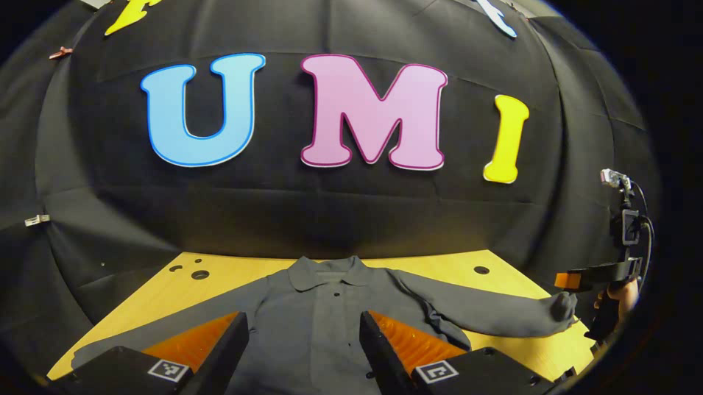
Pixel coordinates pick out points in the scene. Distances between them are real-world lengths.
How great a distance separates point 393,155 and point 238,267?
52.6 cm

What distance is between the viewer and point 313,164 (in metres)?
0.532

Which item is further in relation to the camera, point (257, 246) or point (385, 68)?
point (257, 246)

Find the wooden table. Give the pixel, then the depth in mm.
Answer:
(189, 293), 411 mm

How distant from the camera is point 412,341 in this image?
0.332 feet

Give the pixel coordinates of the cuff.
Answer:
[564, 304]

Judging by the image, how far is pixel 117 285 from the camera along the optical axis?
1.384 feet

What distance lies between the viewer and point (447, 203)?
617 mm

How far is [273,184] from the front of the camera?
541 millimetres

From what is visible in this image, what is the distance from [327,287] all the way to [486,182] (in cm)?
55.1

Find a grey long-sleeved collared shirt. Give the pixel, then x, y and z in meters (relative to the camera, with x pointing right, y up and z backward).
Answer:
[313,337], at (-0.056, -0.283, -0.349)

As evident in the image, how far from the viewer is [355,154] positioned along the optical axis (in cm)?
54.0

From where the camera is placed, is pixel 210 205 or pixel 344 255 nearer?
pixel 210 205

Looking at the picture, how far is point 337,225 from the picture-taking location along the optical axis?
614 mm

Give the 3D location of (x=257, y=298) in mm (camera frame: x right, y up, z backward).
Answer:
(-200, -253, -444)

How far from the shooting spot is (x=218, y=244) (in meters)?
0.596

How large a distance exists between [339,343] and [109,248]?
755 millimetres

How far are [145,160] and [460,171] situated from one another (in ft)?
2.758

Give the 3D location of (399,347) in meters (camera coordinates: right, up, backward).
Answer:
(0.029, -0.085, -0.096)
